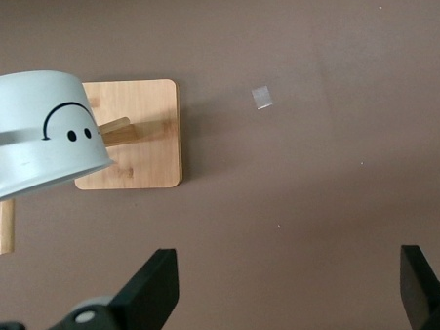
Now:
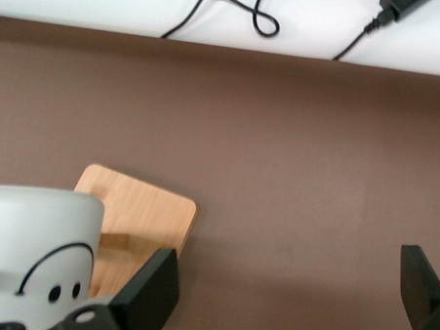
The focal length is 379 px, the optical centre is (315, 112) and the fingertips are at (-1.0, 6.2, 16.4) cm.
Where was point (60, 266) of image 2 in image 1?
[66, 118]
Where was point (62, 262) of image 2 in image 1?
[66, 115]
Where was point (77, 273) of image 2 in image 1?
[83, 123]
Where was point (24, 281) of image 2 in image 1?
[44, 131]
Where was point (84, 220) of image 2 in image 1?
[68, 87]
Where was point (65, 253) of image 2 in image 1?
[65, 109]
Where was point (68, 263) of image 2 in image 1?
[71, 116]
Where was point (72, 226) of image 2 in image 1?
[61, 91]
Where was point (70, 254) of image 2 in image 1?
[69, 109]
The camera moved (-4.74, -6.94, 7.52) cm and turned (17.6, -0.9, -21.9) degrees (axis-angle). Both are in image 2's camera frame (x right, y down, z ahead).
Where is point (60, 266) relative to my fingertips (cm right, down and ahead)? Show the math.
Same point in image 1: (66, 118)
Lens distortion: small
Corrected for the turn = (66, 118) rotated by (-17.6, 0.9, 21.9) degrees = (65, 139)
Parallax in y = 139 - 266 = -127 px
Pixels from centre = 139 - 112 = 27 px
Depth = (focal length * move down - pixels from centre * move ahead) / parallax = (379 * (-6.94) - 27 * 7.52) / (-127) = (-2630.26 - 203.04) / (-127) = -2833.3 / (-127) = 22.3 cm
Right of the camera = (x - centre x) * depth / focal length = (60 - 315) * 22.3 / 379 = -15.0 cm
Down from the camera = (y - centre y) * depth / focal length = (266 - 112) * 22.3 / 379 = 9.1 cm
From the fingertips = (right, down, depth) - fingertips = (-15.0, 9.1, 22.3) - (-1.0, 6.2, 16.4) = (-14.0, 2.9, 5.9) cm
Would the fingertips close on that exact spot? no
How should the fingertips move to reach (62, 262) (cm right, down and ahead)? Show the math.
Same point in image 1: (66, 115)
Lens distortion: small
Corrected for the turn = (66, 115) rotated by (-17.6, 0.9, 21.9) degrees = (66, 137)
Parallax in y = 137 - 262 = -125 px
Pixels from centre = 137 - 112 = 25 px
Depth = (focal length * move down - pixels from centre * move ahead) / parallax = (379 * (-6.94) - 25 * 7.52) / (-125) = (-2630.26 - 188) / (-125) = -2818.26 / (-125) = 22.5 cm
Right of the camera = (x - centre x) * depth / focal length = (62 - 315) * 22.5 / 379 = -15.0 cm
Down from the camera = (y - centre y) * depth / focal length = (262 - 112) * 22.5 / 379 = 8.9 cm
From the fingertips = (right, down, depth) - fingertips = (-15.0, 8.9, 22.5) - (-1.0, 6.2, 16.4) = (-14.0, 2.7, 6.1) cm
Would the fingertips close on that exact spot? no
